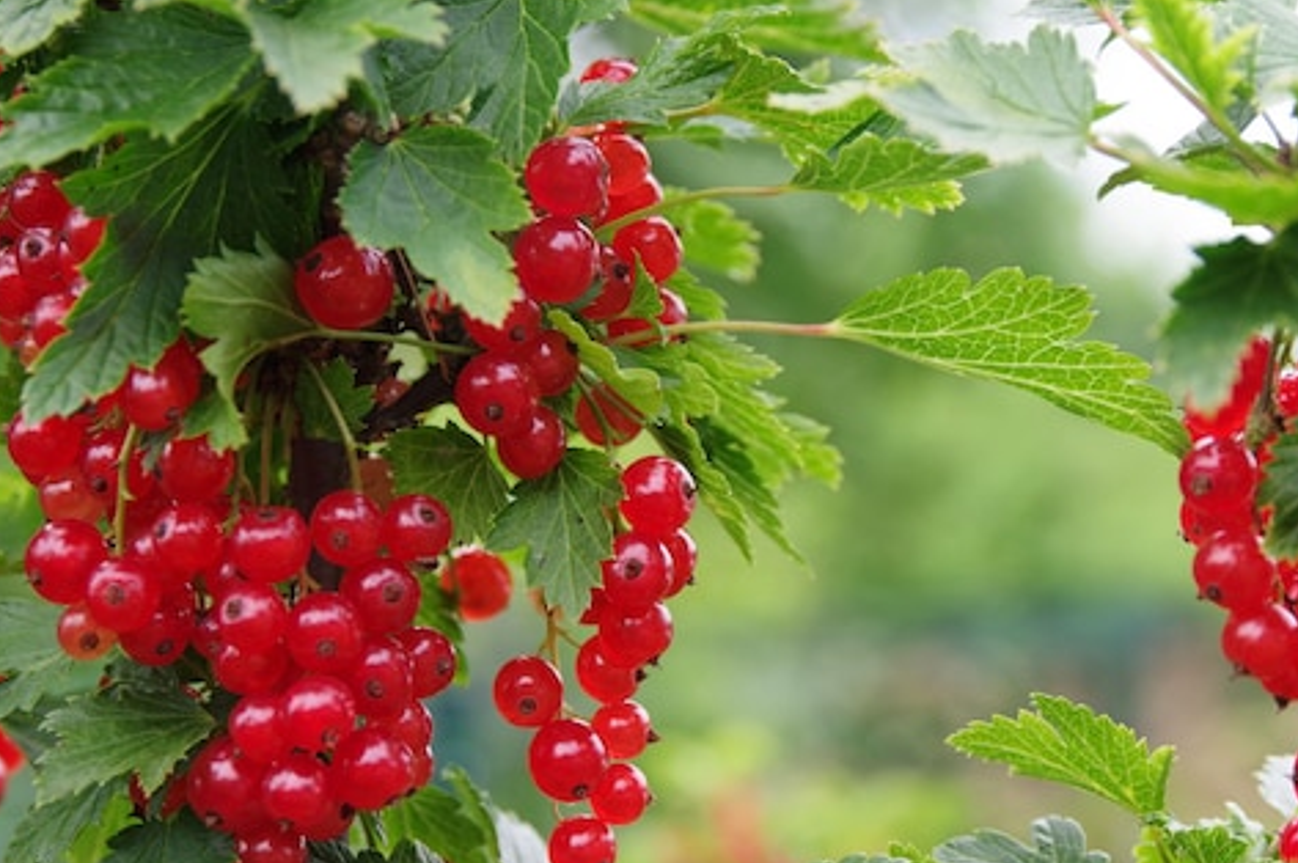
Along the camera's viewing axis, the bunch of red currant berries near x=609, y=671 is 34 centimetres out.
